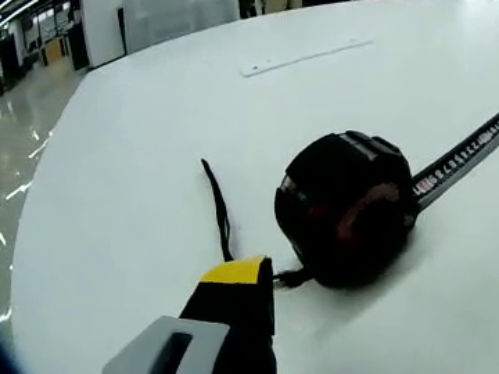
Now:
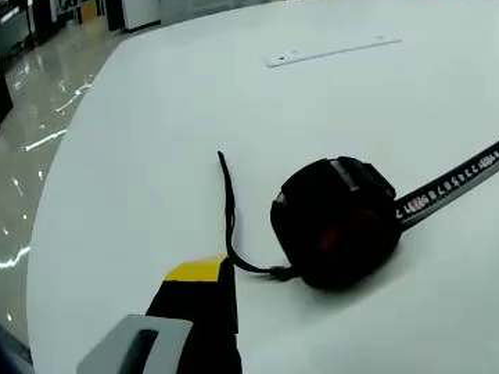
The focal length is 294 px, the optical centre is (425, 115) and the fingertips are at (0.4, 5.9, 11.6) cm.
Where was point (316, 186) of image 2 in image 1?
[328, 161]
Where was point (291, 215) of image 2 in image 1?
[302, 201]
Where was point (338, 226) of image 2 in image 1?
[358, 205]
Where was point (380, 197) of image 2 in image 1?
[399, 167]
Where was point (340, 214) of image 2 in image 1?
[358, 190]
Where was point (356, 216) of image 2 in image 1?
[375, 192]
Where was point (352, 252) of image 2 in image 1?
[369, 239]
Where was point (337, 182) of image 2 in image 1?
[352, 152]
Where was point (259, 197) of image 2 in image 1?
[252, 202]
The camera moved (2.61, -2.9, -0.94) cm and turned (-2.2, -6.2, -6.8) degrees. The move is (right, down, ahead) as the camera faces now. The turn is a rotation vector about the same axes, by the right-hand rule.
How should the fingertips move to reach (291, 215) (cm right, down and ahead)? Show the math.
In image 1: (302, 201)
Lens distortion: too large to triangulate
Estimated depth: about 16.0 cm
Right of the camera: about -8.2 cm
Down from the camera: about 6.2 cm
Offset = (right, down, depth) - fingertips = (-8.2, 6.2, 16.0) - (0.4, 5.9, 11.6) = (-8.6, 0.3, 4.4) cm
If I closed now, would that point be between the fingertips? no
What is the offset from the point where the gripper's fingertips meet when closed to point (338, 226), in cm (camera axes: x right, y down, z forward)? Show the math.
In image 1: (358, 205)
Lens distortion: too large to triangulate
Estimated depth: about 16.1 cm
Right of the camera: about -5.1 cm
Down from the camera: about 6.6 cm
Offset = (right, down, depth) - fingertips = (-5.1, 6.6, 16.1) - (0.4, 5.9, 11.6) = (-5.5, 0.7, 4.5) cm
If I closed now, would that point be between the fingertips? no
